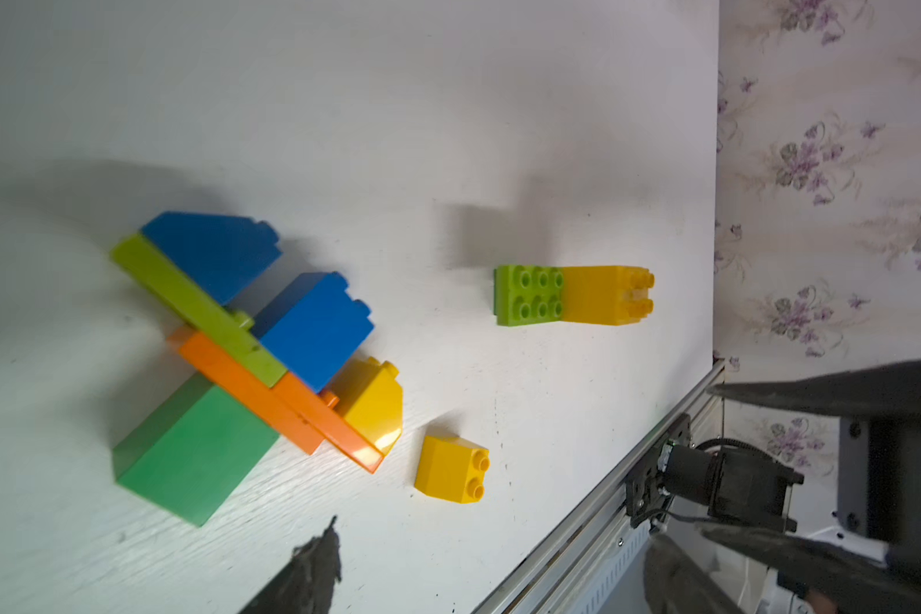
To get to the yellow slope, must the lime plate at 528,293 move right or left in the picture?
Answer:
Left.
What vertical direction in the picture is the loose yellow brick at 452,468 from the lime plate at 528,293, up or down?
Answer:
Down.
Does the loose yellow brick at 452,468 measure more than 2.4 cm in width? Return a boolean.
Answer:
True
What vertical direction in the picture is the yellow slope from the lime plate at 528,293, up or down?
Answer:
Down.
